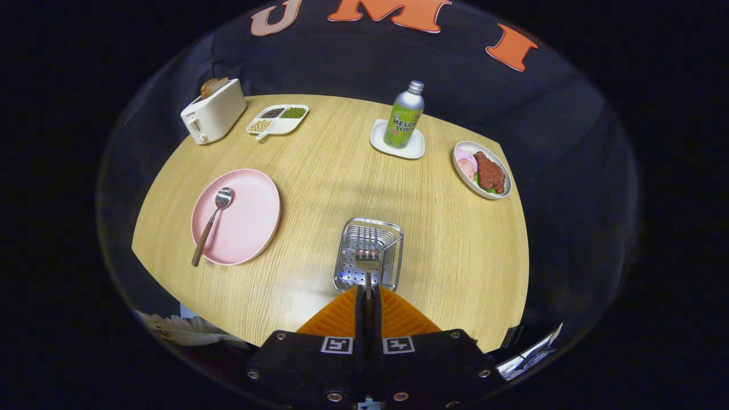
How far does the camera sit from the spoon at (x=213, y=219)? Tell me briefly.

27 centimeters or so.

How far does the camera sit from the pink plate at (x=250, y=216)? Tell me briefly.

29 centimeters or so.

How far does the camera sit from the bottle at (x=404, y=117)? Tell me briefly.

32 centimeters or so.

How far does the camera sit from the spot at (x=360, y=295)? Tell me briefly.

12 centimeters or so.

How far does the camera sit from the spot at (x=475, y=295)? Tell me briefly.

28 centimeters or so.

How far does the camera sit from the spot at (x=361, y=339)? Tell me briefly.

7 centimeters or so.

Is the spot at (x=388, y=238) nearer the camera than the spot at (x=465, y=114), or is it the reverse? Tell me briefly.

The spot at (x=388, y=238) sits closer.

